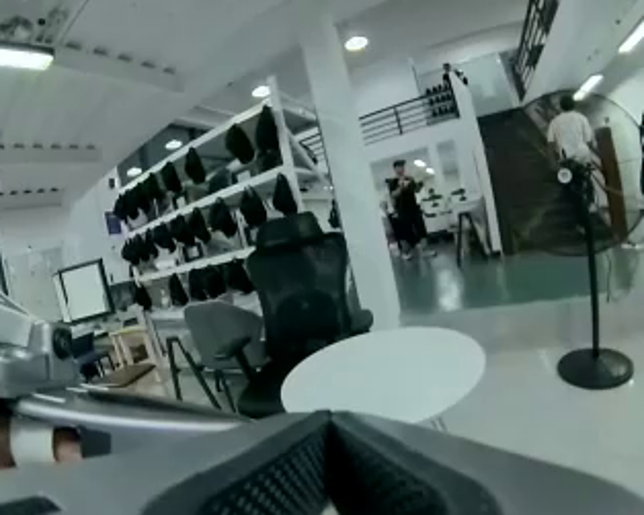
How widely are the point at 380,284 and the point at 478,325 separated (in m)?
0.739

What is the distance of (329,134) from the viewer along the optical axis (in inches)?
83.19

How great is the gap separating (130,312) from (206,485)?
2.948m

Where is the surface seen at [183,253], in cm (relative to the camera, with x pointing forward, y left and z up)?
(243.2, 113.9, 3.5)

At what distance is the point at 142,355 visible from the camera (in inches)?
106.80

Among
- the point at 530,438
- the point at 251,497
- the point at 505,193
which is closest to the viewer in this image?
the point at 251,497

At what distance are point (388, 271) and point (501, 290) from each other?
0.957 metres

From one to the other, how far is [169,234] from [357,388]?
2.095 metres

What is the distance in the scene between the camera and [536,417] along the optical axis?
3.723ft

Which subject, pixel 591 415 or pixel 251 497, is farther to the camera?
pixel 591 415

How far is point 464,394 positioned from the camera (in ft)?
1.664

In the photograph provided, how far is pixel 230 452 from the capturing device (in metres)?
0.078

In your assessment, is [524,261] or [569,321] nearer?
[569,321]

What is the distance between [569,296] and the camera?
66.07 inches

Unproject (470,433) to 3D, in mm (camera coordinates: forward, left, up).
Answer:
(1188, -663, -796)

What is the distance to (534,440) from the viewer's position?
100.9 centimetres

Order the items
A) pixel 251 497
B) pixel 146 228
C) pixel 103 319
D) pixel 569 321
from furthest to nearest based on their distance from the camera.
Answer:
pixel 146 228
pixel 103 319
pixel 569 321
pixel 251 497

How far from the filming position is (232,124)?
1.822m

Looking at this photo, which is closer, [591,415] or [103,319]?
[591,415]

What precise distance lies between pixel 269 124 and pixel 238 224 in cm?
75.9

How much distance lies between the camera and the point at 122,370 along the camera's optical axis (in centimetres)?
184.3

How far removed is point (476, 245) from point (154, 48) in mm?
3989

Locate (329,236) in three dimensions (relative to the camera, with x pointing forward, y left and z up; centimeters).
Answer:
(149.0, -3.4, 9.9)
